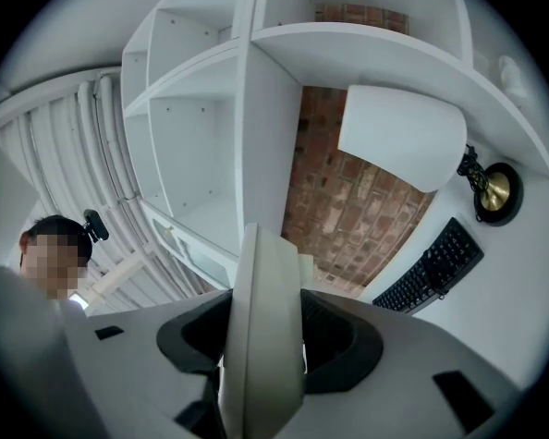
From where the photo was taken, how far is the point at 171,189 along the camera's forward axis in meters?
0.386

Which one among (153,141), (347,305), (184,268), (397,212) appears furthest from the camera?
(184,268)

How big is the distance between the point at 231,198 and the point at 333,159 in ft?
1.366

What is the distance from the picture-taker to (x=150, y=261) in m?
1.126

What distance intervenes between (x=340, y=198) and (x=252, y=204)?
0.326m

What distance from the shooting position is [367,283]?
1.876ft

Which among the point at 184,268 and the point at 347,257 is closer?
the point at 347,257

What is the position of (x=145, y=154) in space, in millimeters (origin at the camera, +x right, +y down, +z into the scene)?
(-574, -295, 451)

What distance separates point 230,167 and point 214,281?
457 millimetres

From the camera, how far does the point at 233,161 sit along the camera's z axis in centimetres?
48.5

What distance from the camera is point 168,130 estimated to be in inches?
11.97

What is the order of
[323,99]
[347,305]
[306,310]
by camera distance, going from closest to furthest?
[347,305] < [306,310] < [323,99]

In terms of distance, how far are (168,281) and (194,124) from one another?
74.42 inches

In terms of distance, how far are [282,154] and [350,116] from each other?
0.631 feet

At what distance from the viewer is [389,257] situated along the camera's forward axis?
461 millimetres

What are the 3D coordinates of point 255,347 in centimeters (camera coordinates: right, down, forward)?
(-1.2, 8.6, 7.3)

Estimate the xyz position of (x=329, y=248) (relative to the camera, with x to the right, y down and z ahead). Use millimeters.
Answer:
(239, 123, 576)

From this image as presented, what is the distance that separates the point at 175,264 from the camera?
58.30 inches

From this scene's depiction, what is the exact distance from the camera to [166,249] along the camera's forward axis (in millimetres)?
1326

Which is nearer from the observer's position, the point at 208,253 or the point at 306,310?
the point at 306,310

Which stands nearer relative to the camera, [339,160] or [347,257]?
[339,160]

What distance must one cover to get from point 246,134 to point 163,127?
0.320 meters

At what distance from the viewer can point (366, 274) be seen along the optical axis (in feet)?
1.812
